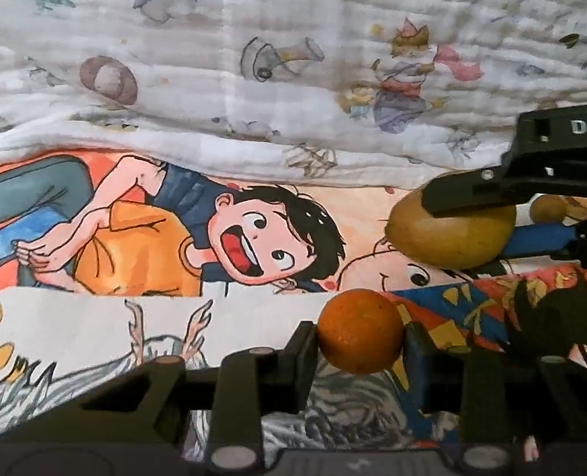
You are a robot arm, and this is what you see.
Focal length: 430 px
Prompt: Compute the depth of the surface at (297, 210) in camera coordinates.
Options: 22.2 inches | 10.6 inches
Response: 10.6 inches

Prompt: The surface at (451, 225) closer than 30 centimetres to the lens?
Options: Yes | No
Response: Yes

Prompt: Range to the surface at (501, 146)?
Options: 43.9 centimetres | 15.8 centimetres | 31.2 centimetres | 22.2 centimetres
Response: 31.2 centimetres

